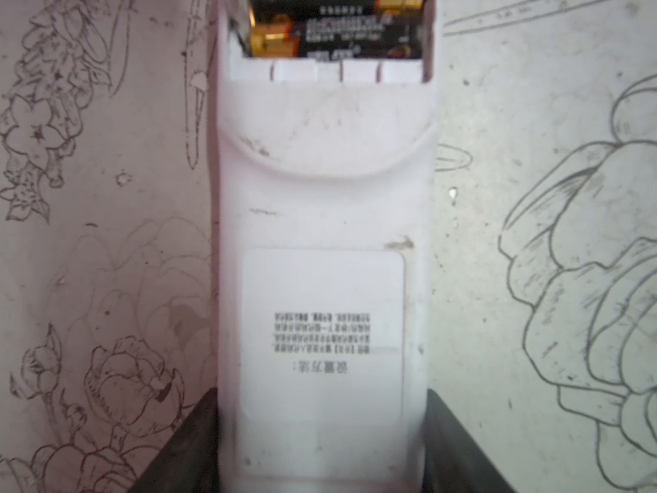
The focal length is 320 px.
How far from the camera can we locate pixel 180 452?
7.1cm

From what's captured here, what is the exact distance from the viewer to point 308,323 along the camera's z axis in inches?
3.20

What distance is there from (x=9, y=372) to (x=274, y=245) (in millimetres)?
100

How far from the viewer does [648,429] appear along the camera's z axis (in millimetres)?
100

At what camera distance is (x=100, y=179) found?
0.315ft

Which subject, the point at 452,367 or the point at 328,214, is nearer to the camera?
the point at 328,214

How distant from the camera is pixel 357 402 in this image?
0.083 m

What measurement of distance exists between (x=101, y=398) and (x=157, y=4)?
0.381 feet

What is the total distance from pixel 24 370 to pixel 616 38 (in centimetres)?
20.3

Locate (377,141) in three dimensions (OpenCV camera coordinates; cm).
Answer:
(1.2, -2.4, 7.6)

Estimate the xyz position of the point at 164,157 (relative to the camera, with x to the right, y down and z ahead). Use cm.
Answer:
(-5.0, -2.6, 9.5)

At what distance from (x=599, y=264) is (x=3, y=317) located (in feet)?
0.605

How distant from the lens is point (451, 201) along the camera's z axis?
0.095 metres

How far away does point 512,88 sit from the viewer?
0.301 feet

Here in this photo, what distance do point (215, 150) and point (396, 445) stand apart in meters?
0.091

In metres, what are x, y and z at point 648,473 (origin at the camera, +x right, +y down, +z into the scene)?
(0.095, 0.062, 0.101)

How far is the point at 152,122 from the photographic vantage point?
9.4 cm

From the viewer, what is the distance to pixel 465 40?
0.298 ft

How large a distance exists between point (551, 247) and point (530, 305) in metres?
0.017

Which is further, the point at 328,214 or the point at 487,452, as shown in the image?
the point at 487,452
